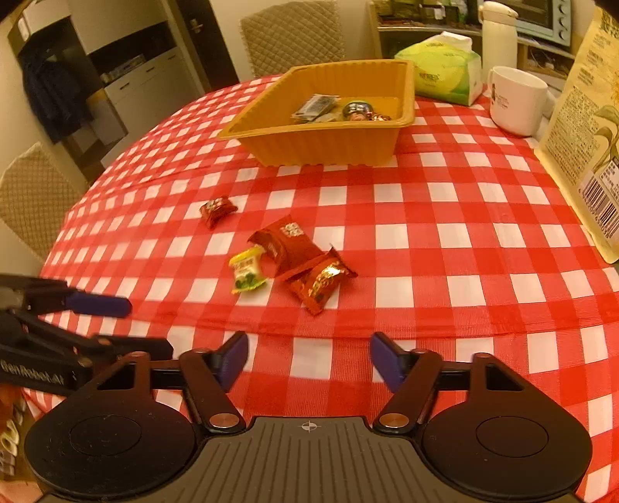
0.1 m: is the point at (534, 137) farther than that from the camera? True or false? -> true
